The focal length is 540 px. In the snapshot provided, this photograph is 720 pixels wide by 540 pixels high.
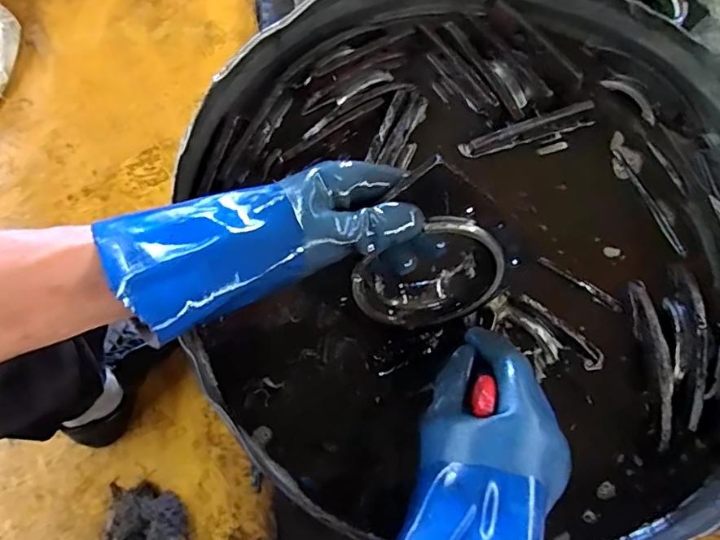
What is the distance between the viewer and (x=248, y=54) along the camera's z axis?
0.543 m

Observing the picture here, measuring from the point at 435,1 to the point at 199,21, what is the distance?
2.125 ft

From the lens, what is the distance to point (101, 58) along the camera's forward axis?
1.046m

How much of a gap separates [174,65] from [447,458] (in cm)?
100.2

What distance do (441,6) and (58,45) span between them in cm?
79.3

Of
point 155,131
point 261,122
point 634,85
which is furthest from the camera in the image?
point 155,131

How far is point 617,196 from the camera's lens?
55.4cm

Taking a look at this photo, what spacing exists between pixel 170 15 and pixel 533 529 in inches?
43.98

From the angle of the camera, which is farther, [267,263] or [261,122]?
[261,122]

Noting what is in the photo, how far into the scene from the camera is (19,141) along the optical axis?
96.9cm

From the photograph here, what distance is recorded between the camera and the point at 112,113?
1.014m

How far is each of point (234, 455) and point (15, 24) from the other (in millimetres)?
897

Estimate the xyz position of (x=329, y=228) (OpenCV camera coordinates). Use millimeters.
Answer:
(-20, -27, 348)

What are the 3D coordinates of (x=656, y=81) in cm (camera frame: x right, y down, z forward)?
(32.1, -20.4, 58.4)

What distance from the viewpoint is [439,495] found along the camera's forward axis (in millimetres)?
311

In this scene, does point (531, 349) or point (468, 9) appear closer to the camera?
point (531, 349)

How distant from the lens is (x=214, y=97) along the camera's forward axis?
53.3 centimetres

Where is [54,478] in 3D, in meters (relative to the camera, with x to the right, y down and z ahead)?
(-0.443, 0.303, 0.782)

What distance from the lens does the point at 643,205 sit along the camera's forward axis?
0.550m

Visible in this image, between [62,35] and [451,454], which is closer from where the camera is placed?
[451,454]

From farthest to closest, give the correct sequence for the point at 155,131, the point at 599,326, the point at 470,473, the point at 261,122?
the point at 155,131 → the point at 261,122 → the point at 599,326 → the point at 470,473

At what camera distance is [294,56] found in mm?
595

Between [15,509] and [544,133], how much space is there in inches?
33.91
